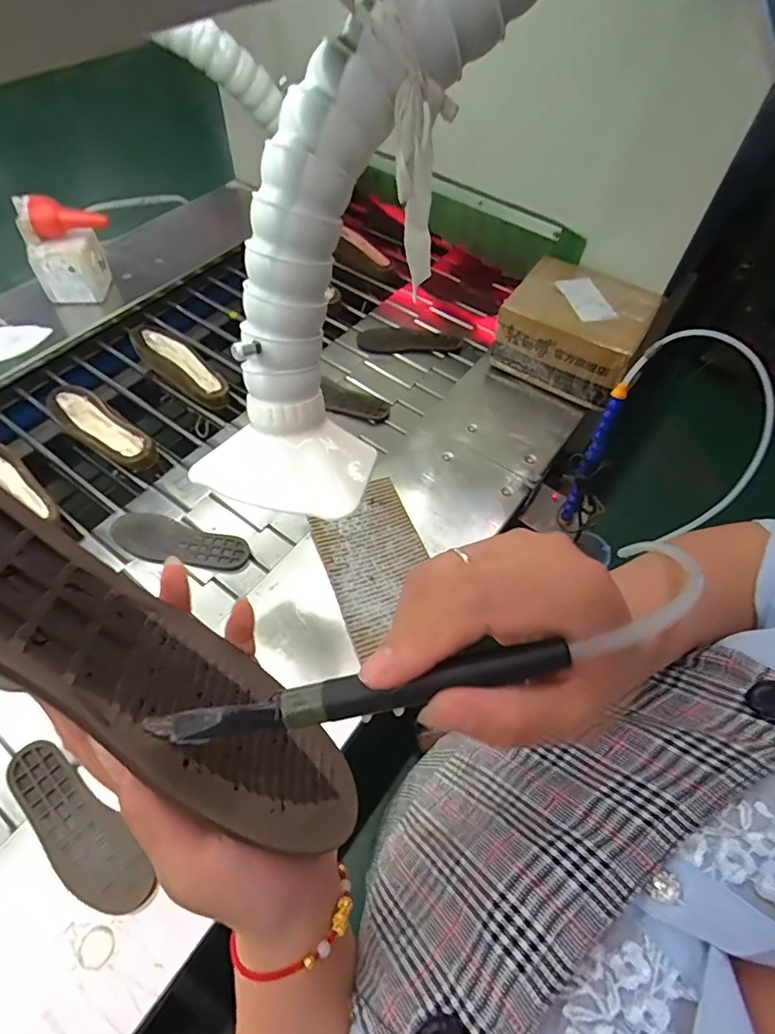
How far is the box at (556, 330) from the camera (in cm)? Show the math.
Opposite edges: (502, 303), (633, 360)
Physical size ≈ 27.7 cm
Size in the image = √((633 - 502)² + (360 - 303)²) = 143 px
Focal length ≈ 520 px
Distance = focal length × physical size / size in the image = 520 × 27.7 / 143 = 100.7 cm
